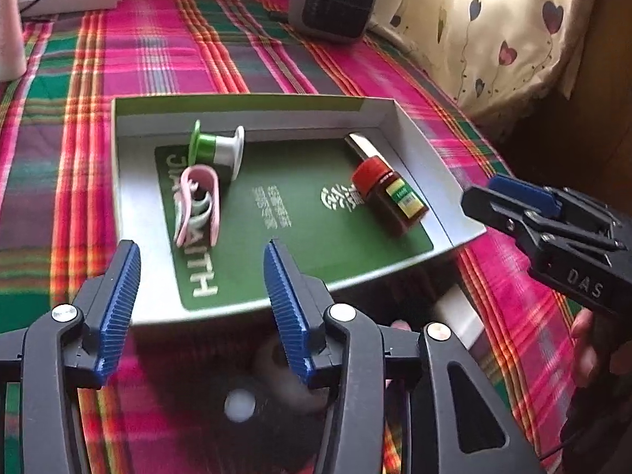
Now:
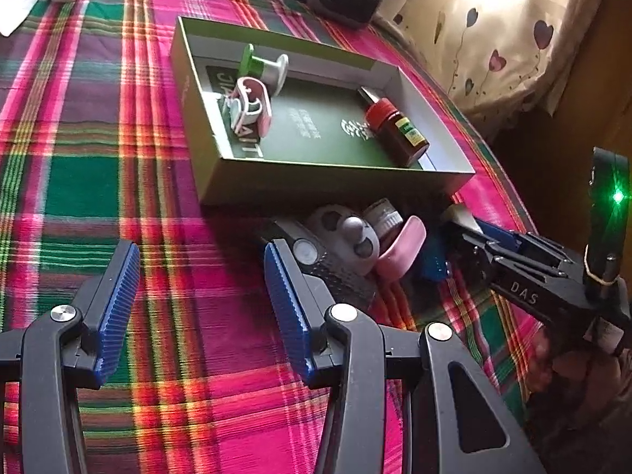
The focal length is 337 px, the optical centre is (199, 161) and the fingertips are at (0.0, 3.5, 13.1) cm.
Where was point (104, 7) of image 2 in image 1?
[49, 82]
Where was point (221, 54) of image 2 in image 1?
[174, 128]
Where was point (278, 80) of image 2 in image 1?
[234, 161]
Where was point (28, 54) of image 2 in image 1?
out of view
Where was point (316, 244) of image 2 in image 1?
[256, 391]
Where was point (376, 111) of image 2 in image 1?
[364, 172]
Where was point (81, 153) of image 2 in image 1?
[14, 288]
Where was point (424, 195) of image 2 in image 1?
[420, 271]
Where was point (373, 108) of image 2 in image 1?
[361, 169]
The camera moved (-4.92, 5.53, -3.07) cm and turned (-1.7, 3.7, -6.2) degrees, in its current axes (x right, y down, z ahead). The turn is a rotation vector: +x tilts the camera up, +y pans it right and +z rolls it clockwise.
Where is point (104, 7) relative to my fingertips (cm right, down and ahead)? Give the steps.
In image 1: (49, 82)
Lens distortion: significant, but it mostly cancels in the depth
Without the rotation = (49, 82) rotated by (1.7, -3.7, 6.2) degrees = (31, 51)
Parallax in x = 31 - 104 = -73 px
Pixels from centre = 31 - 199 = -168 px
Depth = (focal length · move right - pixels from centre · move ahead) / parallax = (337 · (-4.92) - (-168) · (-3.07)) / (-73) = (-1658.04 - 515.76) / (-73) = -2173.8 / (-73) = 29.8 cm
Right of the camera ≈ -9.4 cm
Down from the camera ≈ -15.2 cm
Offset = (right, down, depth) - fingertips = (-9.4, -15.2, 29.8) - (0.0, 3.5, 13.1) = (-9.4, -18.7, 16.7) cm
Between the fingers? no
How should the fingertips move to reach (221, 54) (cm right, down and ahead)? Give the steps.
In image 1: (174, 128)
Lens distortion: small
Without the rotation = (174, 128) rotated by (1.7, -3.7, 6.2) degrees = (156, 114)
Parallax in x = 156 - 221 = -65 px
Pixels from centre = 156 - 199 = -43 px
Depth = (focal length · move right - pixels from centre · move ahead) / parallax = (337 · (-4.92) - (-43) · (-3.07)) / (-65) = (-1658.04 - 132.01) / (-65) = -1790.05 / (-65) = 27.5 cm
Right of the camera ≈ 1.8 cm
Down from the camera ≈ -9.1 cm
Offset = (right, down, depth) - fingertips = (1.8, -9.1, 27.5) - (0.0, 3.5, 13.1) = (1.8, -12.6, 14.4) cm
Between the fingers? no
